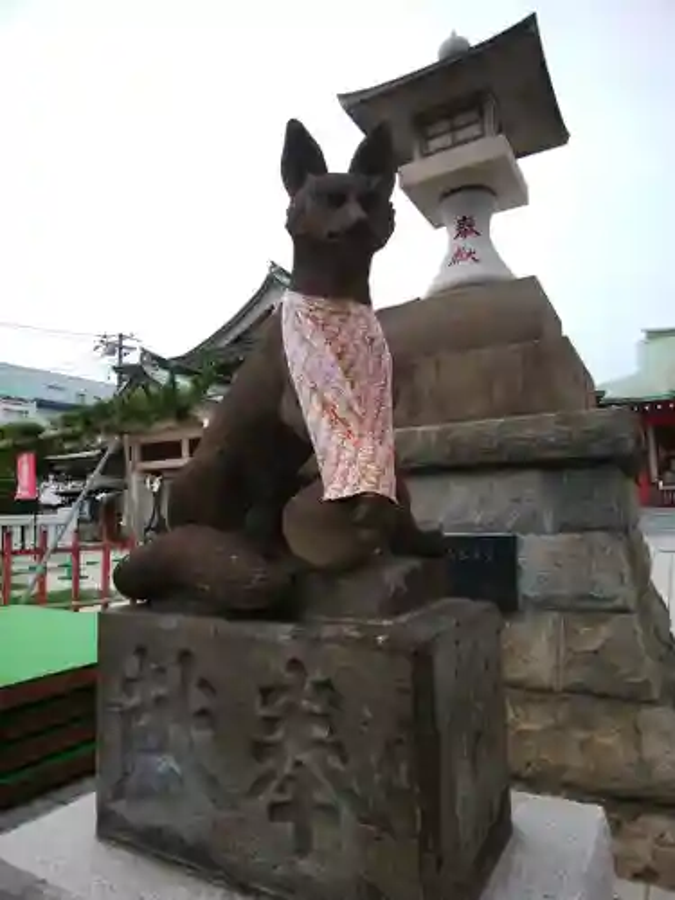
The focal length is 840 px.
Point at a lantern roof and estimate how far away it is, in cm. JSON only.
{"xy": [467, 81], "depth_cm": 451.9}
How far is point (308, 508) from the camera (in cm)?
239.5
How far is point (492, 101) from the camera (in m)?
4.538
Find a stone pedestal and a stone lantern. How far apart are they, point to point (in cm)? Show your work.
Stone pedestal: at (483, 355), depth ≈ 406.1 cm
Stone lantern: at (468, 139), depth ≈ 456.0 cm
Gap in the image plane ≈ 122.7 cm
Depth gap = 456.0 − 406.1 = 49.9 cm
Straight-line distance = √(gap in the image plane² + depth gap²) = √(122.7² + 49.9²) = 132.5 cm
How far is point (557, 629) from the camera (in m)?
3.592
